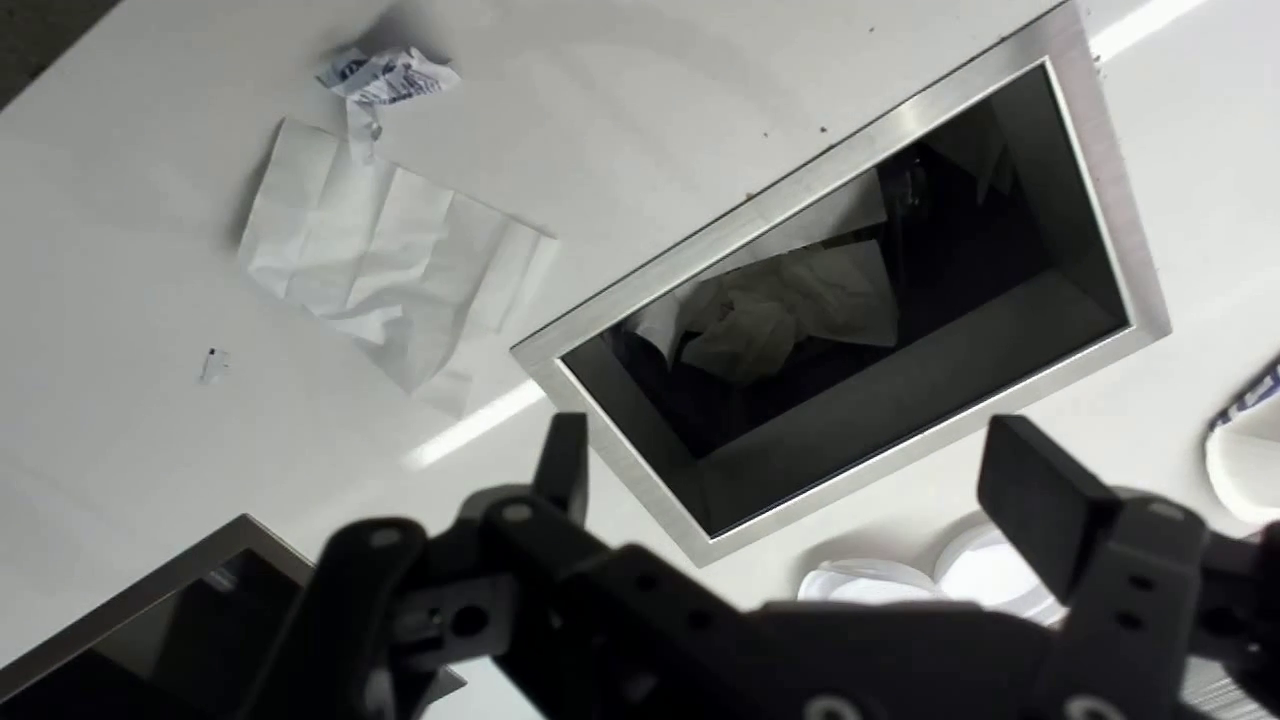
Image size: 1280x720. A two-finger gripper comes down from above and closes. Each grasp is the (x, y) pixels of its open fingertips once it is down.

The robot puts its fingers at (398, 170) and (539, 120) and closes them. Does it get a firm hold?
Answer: No

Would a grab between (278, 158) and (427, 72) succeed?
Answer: No

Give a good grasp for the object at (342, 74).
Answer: [[336, 160], [445, 31]]

